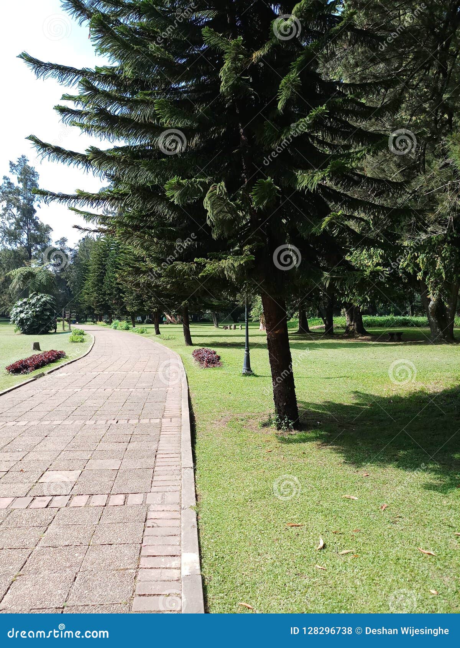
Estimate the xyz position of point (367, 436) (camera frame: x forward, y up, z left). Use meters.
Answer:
(6.91, -1.76, -2.14)

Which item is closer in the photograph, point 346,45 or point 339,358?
point 346,45

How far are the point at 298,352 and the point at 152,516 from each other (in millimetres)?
16299

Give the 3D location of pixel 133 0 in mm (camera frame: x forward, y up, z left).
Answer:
(5875, 4298, 1281)

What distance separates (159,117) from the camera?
18.4 feet

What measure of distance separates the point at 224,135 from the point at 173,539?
533 cm

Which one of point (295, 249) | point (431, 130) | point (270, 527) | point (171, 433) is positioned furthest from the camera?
point (431, 130)

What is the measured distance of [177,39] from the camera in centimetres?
580

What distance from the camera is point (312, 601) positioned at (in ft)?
9.27

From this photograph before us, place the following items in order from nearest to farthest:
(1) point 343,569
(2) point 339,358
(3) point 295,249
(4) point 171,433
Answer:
(1) point 343,569
(3) point 295,249
(4) point 171,433
(2) point 339,358

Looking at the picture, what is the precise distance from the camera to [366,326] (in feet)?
121

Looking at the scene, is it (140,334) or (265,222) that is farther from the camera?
(140,334)

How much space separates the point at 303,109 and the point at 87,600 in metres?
5.83

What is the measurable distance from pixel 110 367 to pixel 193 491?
11.3 meters

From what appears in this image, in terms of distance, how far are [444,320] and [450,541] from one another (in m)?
19.9

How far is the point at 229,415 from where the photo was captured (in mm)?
8273

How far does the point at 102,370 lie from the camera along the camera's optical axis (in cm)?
1445

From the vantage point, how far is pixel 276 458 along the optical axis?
5805 mm

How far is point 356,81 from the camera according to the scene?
8938 millimetres

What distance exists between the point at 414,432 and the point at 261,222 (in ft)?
13.6

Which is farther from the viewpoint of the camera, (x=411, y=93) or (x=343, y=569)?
(x=411, y=93)

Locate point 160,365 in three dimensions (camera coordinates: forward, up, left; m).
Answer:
(15.80, -1.49, 2.47)

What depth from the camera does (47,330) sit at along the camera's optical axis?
3816 cm
